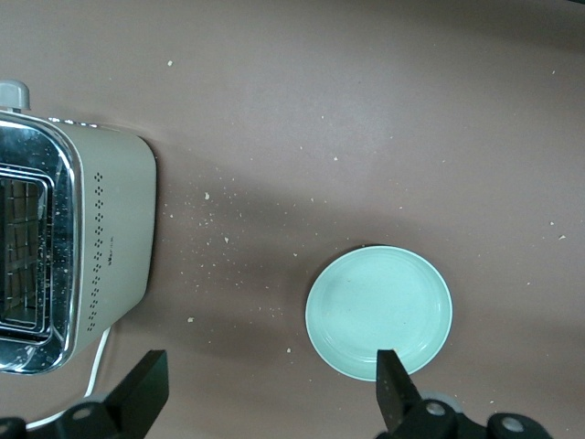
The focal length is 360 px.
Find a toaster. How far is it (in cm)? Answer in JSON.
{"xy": [110, 247], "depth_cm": 37.5}
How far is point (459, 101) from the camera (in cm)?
45.1
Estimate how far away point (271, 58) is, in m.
0.451
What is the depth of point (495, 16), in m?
0.431
